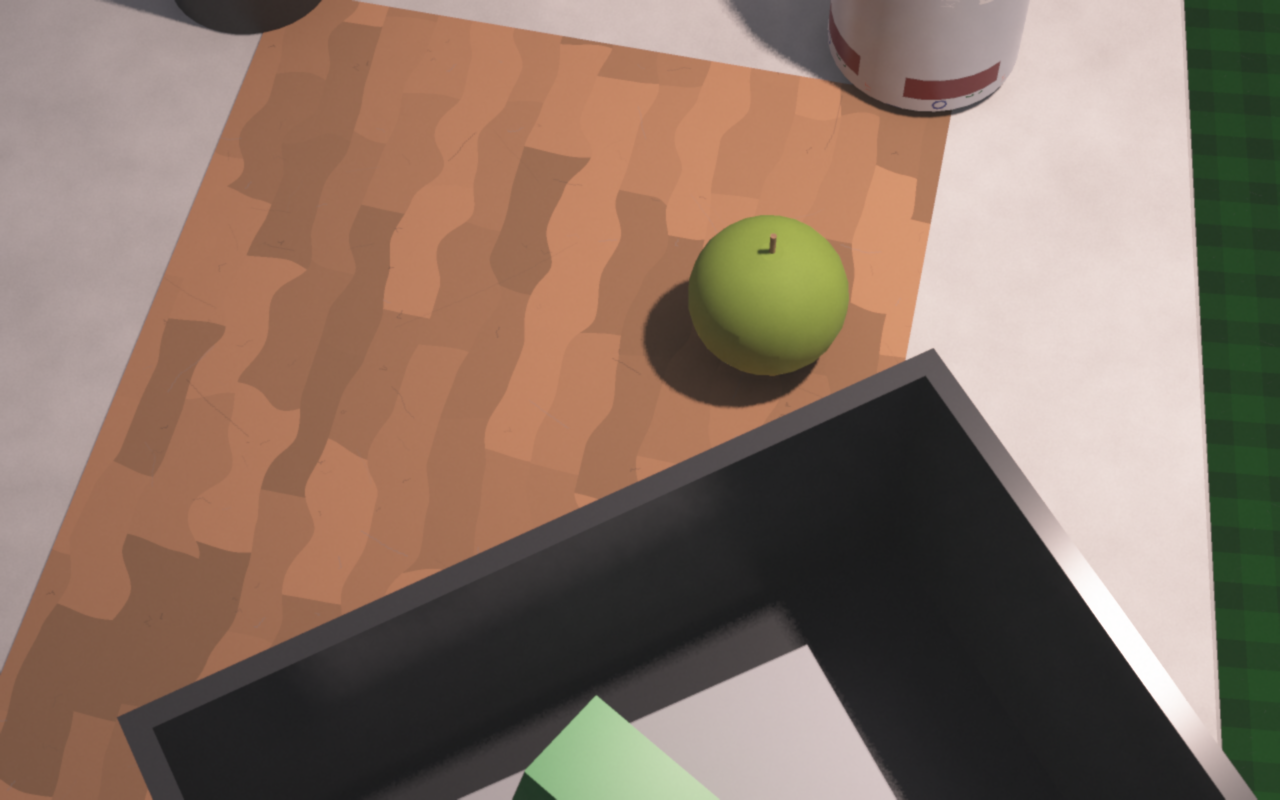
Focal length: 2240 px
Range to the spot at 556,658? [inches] 31.7
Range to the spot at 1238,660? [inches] 65.9
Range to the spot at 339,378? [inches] 35.9
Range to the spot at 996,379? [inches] 36.0
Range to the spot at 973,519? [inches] 30.9
